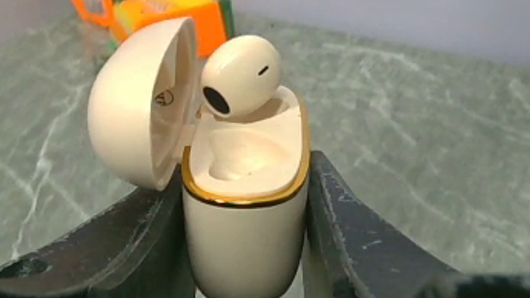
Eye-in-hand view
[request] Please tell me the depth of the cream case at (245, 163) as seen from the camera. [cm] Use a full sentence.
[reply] From where the picture was taken, the cream case at (245, 163) is about 11.4 centimeters away.
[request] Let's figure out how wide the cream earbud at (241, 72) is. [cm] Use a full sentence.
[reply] To fit around the cream earbud at (241, 72), the fingers should spread 1.8 centimeters.
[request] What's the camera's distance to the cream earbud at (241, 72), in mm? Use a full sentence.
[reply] Relative to the camera, the cream earbud at (241, 72) sits at a depth of 121 millimeters.
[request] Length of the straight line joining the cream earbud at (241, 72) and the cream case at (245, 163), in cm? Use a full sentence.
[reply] In the real scene, the cream earbud at (241, 72) and the cream case at (245, 163) are separated by 1.9 centimeters, point to point.
